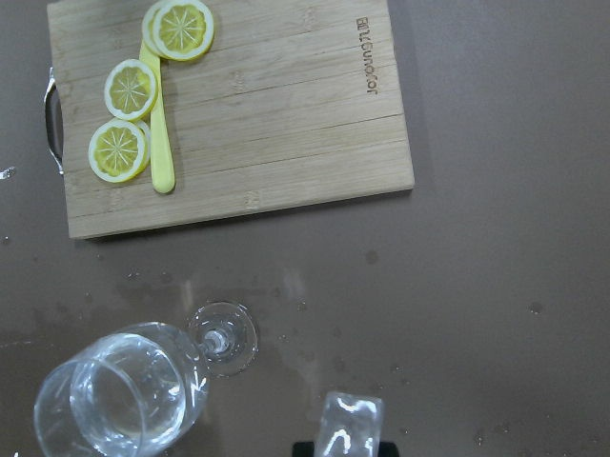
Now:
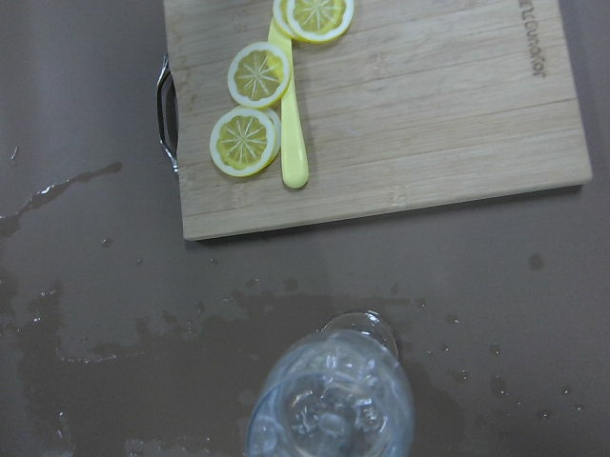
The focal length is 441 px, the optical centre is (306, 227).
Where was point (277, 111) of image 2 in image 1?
[148, 123]
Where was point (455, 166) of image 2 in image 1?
[300, 173]
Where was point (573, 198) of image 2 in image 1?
[403, 201]
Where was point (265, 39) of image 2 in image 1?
[137, 56]
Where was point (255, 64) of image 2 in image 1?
[128, 79]
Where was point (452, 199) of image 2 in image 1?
[298, 203]
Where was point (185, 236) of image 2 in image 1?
[70, 236]
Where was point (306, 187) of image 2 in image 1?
[174, 191]
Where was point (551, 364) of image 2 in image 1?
[381, 344]
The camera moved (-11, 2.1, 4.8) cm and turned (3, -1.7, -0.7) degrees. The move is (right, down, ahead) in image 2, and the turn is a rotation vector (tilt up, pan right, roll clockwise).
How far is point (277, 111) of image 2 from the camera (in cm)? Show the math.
Same point in image 1: (148, 123)
Lens distortion: small
Corrected for the turn = (148, 123) rotated by (-3, 1.7, 0.7) degrees = (165, 146)
Parallax in x = 165 - 277 = -112 px
Pixels from centre = 165 - 306 = -141 px
Depth = (focal length * move right - pixels from centre * move ahead) / parallax = (441 * (-11) - (-141) * 4.8) / (-112) = (-4851 - (-676.8)) / (-112) = -4174.2 / (-112) = 37.3 cm
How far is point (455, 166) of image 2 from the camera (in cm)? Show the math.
Same point in image 1: (300, 173)
Lens distortion: small
Corrected for the turn = (300, 173) rotated by (-3, 1.7, 0.7) degrees = (314, 196)
Parallax in x = 314 - 455 = -141 px
Pixels from centre = 314 - 306 = 8 px
Depth = (focal length * move right - pixels from centre * move ahead) / parallax = (441 * (-11) - 8 * 4.8) / (-141) = (-4851 - 38.4) / (-141) = -4889.4 / (-141) = 34.7 cm
